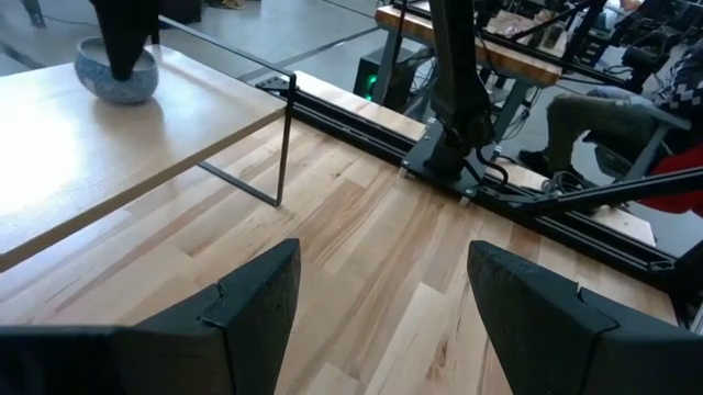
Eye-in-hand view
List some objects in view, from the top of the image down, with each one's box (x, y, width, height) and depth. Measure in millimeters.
wooden workbench: [376, 1, 191, 86]; 1360 mm
wooden workbench: [0, 46, 284, 226]; 255 mm
black computer tower: [353, 48, 63, 64]; 1945 mm
wooden workbench: [0, 74, 674, 321]; 392 mm

